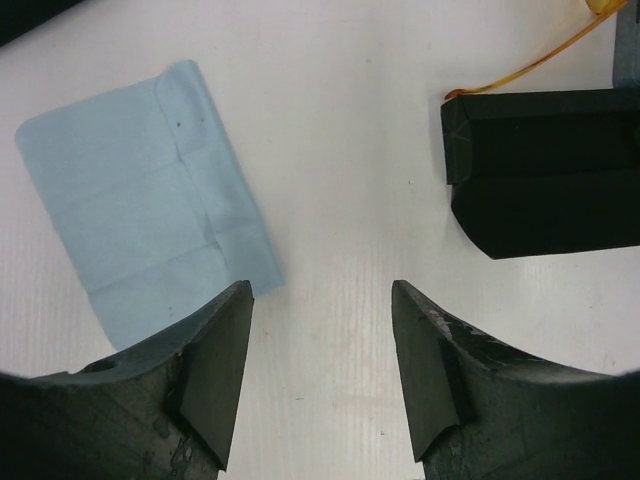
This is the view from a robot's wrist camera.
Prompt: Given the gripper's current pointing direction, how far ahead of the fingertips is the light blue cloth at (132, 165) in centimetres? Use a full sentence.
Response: The approach-axis offset between the TCP and the light blue cloth at (132, 165) is 9.0 cm.

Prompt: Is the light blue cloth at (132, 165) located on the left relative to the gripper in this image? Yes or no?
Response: yes

